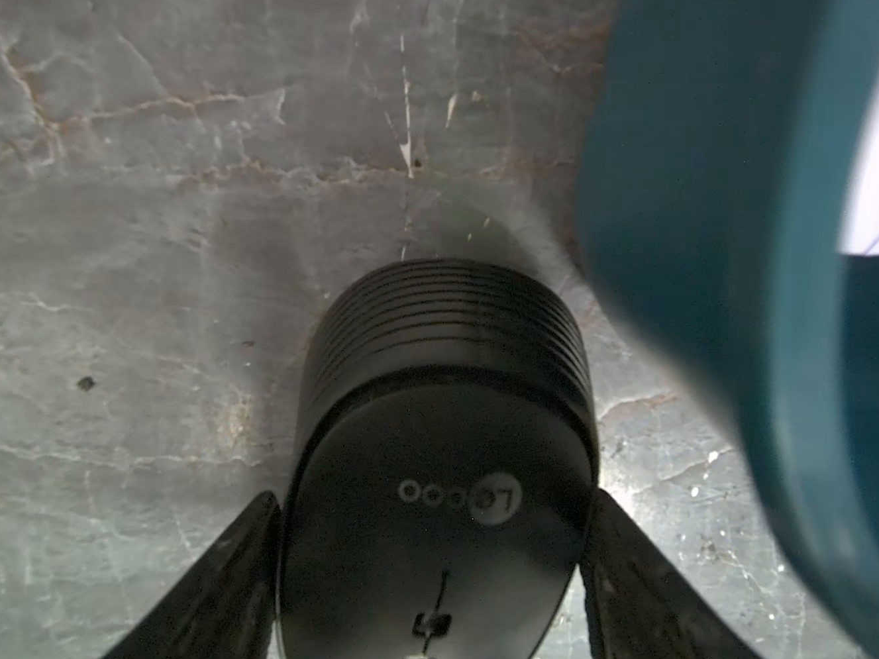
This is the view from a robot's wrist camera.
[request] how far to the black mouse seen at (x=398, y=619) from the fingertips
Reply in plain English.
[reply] 0.019 m, roughly.
